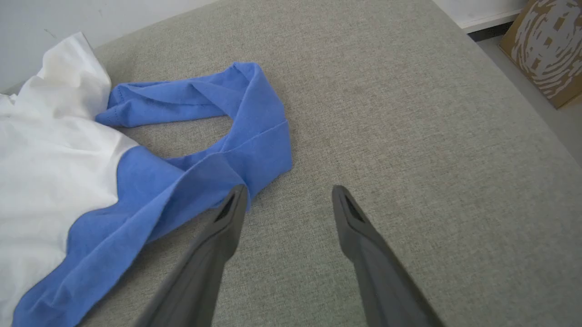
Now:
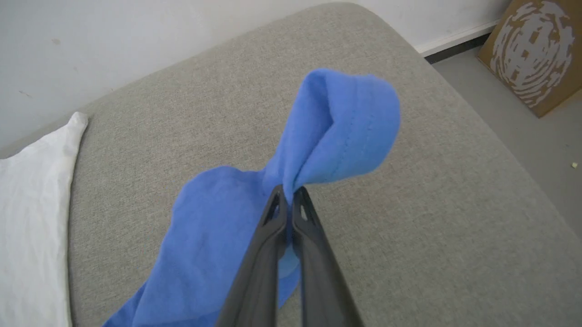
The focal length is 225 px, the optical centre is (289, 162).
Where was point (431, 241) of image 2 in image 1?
[442, 156]
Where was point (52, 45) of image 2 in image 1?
out of view
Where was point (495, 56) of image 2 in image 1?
[517, 44]
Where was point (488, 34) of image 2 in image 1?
[510, 23]
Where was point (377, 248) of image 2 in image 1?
[385, 159]
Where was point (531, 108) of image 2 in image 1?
[549, 99]
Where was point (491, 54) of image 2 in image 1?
[513, 42]
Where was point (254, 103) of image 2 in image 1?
[273, 34]
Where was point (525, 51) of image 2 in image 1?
[549, 38]
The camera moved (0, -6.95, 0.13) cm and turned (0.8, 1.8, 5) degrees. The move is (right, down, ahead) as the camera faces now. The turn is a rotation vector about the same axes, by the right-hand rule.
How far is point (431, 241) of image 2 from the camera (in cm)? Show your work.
Match in image 1: (442, 156)
Lens distortion: small
Corrected for the turn = (442, 156) rotated by (-0.8, -1.8, -5) degrees = (431, 147)
Disparity in y = 147 - 241 = -94 px
Pixels from centre = 147 - 162 = -15 px
Depth = (focal length × move down - pixels from centre × move ahead) / disparity = (225 × (-6.95) - (-15) × 0.13) / (-94) = (-1563.75 - (-1.95)) / (-94) = -1561.8 / (-94) = 16.6 cm
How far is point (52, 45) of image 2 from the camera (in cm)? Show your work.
Match in image 1: out of view, so can't triangulate
Estimated depth ≈ 32.1 cm
